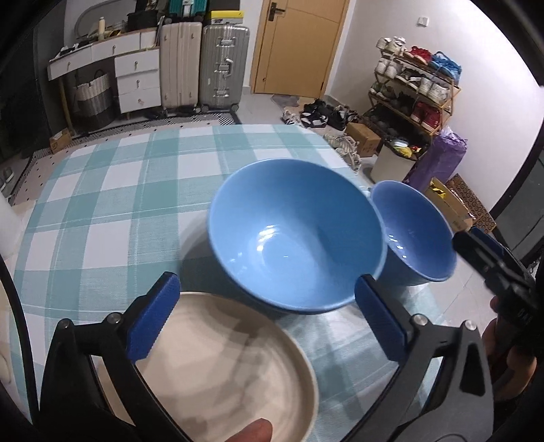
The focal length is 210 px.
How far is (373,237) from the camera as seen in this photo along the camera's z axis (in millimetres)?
231

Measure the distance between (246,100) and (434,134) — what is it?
2152 millimetres

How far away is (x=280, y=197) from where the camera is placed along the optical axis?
301mm

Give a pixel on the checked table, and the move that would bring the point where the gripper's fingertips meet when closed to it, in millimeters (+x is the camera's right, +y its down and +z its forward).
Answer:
(102,190), offset (-323, -79, 185)

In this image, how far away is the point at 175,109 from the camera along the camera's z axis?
5.573 ft

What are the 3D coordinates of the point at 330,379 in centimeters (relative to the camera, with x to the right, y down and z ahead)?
(7.8, 20.1, 18.1)

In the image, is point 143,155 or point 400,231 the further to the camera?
point 143,155

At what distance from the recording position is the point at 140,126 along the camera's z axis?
1.549 metres

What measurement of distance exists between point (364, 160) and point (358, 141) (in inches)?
7.61

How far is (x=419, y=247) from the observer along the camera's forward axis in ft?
1.003

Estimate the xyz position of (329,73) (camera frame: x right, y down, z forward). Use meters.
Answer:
(0.906, -1.985, 2.377)

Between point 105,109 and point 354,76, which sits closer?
point 105,109

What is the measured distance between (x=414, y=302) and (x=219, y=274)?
323 millimetres

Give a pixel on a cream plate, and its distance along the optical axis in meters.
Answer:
(231, 367), 0.181 meters

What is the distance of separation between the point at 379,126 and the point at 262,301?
2195 millimetres

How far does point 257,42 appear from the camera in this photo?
5.888 feet

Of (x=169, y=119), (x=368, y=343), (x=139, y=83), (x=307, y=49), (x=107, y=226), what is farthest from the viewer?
(x=307, y=49)

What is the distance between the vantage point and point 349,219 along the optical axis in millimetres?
273

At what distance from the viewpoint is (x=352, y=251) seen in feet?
0.828
